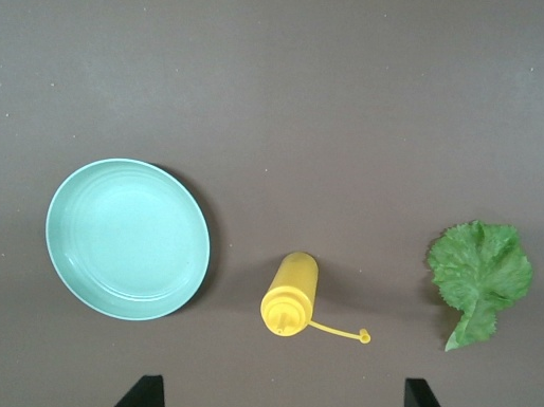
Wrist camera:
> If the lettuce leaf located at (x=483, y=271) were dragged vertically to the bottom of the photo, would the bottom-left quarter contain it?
No
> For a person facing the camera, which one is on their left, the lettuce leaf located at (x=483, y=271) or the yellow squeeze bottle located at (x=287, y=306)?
The lettuce leaf
